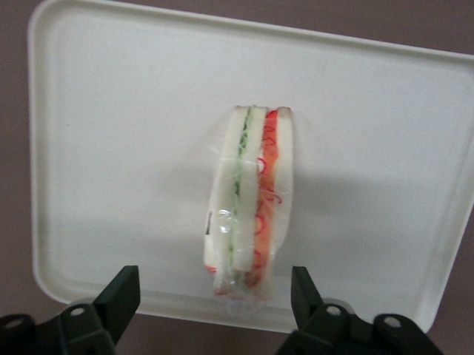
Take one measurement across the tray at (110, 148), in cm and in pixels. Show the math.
Actual size ≈ 27.7 cm
Edge pixels: (222, 324), (263, 24)
Size in pixels = √((263 - 222)² + (324 - 24)²) = 303 px
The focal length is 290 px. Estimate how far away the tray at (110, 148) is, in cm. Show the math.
Depth = focal length × actual size / size in pixels = 290 × 27.7 / 303 = 26.5 cm
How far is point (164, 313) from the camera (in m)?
0.286
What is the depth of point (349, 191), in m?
0.256
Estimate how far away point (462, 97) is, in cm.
23.7
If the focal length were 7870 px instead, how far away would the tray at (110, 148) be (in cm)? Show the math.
Depth = focal length × actual size / size in pixels = 7870 × 27.7 / 303 = 719.5 cm
